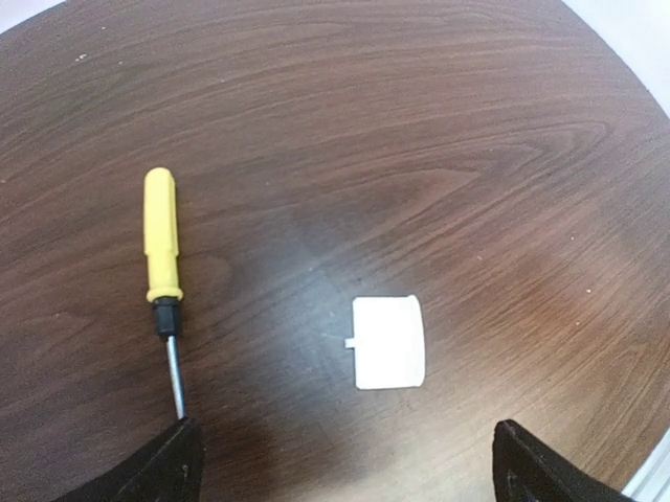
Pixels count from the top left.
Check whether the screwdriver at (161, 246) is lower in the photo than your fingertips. No.
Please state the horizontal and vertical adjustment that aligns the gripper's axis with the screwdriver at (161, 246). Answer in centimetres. It's 9.7 cm to the left and 2.5 cm up.
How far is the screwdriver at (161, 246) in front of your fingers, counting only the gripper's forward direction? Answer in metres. 0.092 m or so.
